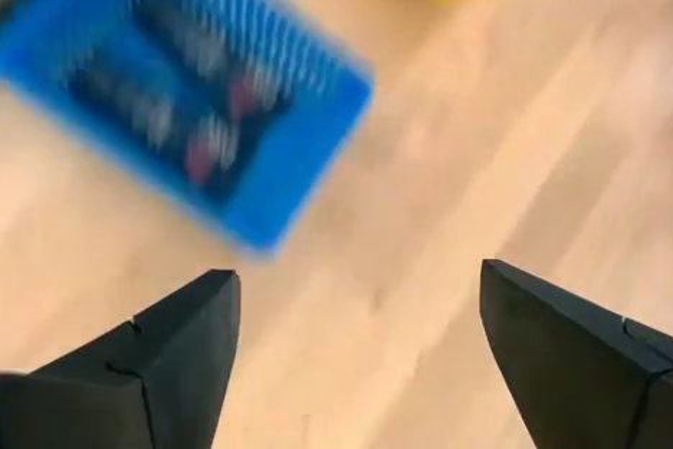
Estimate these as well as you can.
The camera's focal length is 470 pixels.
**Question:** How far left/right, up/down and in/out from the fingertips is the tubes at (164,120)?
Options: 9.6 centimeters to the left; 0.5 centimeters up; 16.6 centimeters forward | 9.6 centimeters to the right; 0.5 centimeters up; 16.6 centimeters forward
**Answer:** 9.6 centimeters to the left; 0.5 centimeters up; 16.6 centimeters forward

